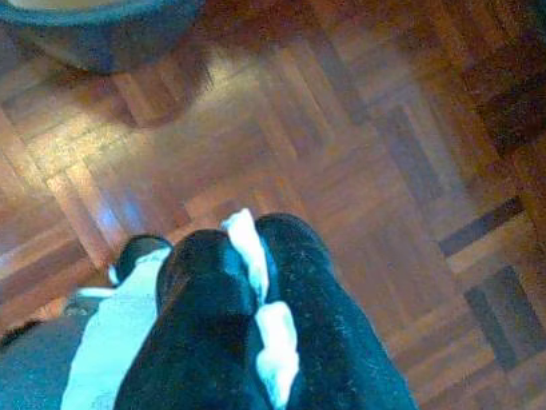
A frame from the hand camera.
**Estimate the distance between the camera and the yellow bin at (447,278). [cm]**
no yellow bin in this image

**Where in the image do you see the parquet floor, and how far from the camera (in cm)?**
(371,152), 66.2 cm

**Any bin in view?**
yep

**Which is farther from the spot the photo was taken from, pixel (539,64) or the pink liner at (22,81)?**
not in the image

